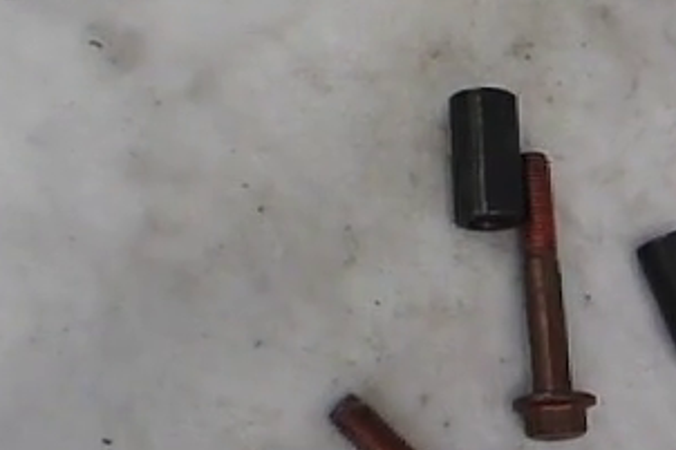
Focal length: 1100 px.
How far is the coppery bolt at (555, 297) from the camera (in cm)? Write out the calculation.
Actual size ≈ 5.9 cm
Edges: (555, 207), (555, 439)
Size in the image = 439 - 207 = 232 px
Depth = focal length · actual size / size in the image = 1100 · 5.9 / 232 = 28.0 cm
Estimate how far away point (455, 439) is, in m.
0.266
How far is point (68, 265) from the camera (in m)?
0.252
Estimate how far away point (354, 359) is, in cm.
26.4
